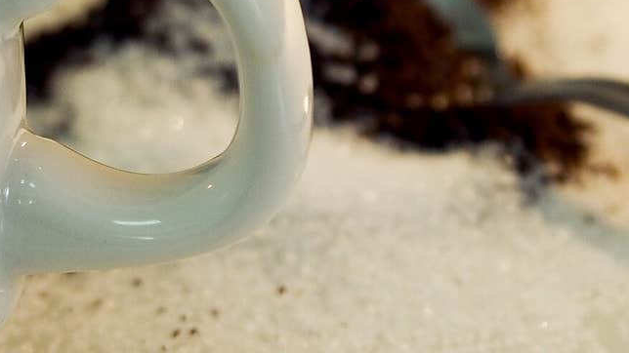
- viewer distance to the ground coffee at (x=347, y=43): 35.1 centimeters
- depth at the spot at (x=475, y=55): 35.6 centimeters
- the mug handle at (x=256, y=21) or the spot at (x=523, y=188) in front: the mug handle at (x=256, y=21)
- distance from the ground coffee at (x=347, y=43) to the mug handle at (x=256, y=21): 11.7 centimeters
